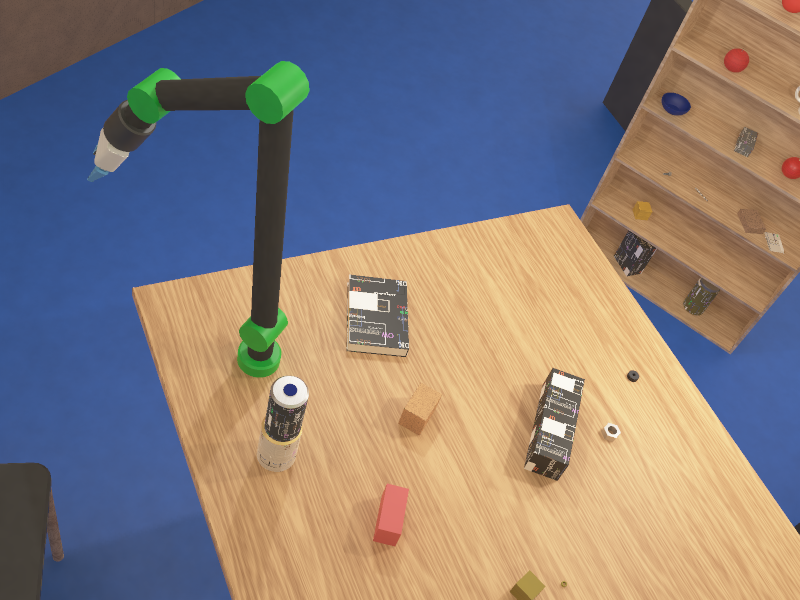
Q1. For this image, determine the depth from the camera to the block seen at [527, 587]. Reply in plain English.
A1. In camera coordinates, the block seen at [527, 587] has a depth of 163 cm.

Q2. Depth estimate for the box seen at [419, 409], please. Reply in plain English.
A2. The distance from the camera to the box seen at [419, 409] is 179 cm.

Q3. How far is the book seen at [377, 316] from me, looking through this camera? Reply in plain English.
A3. In camera coordinates, the book seen at [377, 316] has a depth of 195 cm.

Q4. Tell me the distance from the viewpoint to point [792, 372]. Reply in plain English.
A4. Measured from the camera, point [792, 372] is 333 cm away.

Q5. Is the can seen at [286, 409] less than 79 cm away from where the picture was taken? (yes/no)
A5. no

